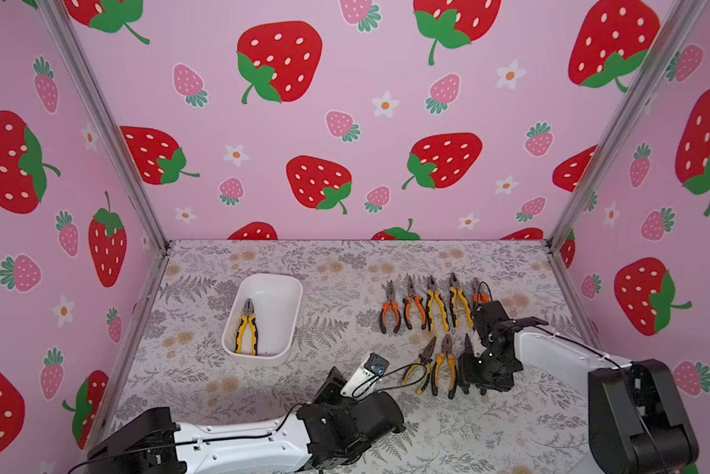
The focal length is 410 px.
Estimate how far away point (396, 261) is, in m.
1.189
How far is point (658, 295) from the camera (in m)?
0.869
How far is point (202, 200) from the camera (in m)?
1.160
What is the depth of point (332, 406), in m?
0.700
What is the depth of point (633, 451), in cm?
46.4
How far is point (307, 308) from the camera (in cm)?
109.1
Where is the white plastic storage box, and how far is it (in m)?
(276, 299), 1.091 m
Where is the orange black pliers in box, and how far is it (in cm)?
(406, 302), 108.8 cm
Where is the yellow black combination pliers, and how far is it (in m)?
(248, 317), 1.045 m
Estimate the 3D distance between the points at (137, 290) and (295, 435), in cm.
83.1
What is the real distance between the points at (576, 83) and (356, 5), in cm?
51.5
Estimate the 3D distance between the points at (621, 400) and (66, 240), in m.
0.979
